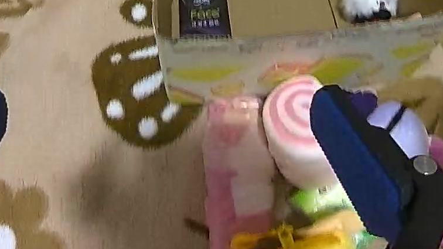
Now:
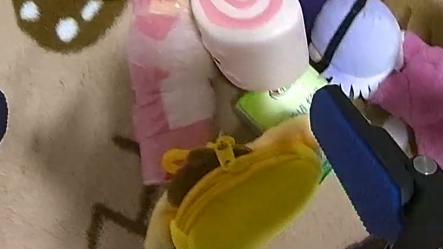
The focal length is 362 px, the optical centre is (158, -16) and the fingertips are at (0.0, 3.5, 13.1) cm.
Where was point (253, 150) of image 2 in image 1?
[306, 236]
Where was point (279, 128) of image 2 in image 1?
[326, 219]
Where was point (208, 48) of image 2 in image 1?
[273, 155]
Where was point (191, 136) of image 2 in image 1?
[253, 223]
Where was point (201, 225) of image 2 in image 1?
out of view
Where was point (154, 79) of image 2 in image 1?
[225, 176]
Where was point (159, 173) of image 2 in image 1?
out of view
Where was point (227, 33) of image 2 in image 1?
[291, 146]
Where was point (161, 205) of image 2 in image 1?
out of view
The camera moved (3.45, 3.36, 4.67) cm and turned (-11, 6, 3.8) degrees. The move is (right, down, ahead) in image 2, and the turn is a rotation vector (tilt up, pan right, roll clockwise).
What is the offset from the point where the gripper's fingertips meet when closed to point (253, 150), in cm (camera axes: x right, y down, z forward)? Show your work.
In image 1: (306, 236)
Lens distortion: too large to triangulate
Estimated depth ≈ 15.2 cm
Right of the camera ≈ 4.4 cm
Down from the camera ≈ 7.7 cm
Offset = (right, down, depth) − fingertips = (4.4, 7.7, 15.2) − (0.0, 3.5, 13.1) = (4.4, 4.2, 2.1) cm
Between the fingers? no
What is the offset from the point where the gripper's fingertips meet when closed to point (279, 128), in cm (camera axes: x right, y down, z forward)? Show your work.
In image 1: (326, 219)
Lens distortion: too large to triangulate
Estimated depth ≈ 15.9 cm
Right of the camera ≈ 5.9 cm
Down from the camera ≈ 7.0 cm
Offset = (right, down, depth) − fingertips = (5.9, 7.0, 15.9) − (0.0, 3.5, 13.1) = (5.9, 3.5, 2.8) cm
Between the fingers? no
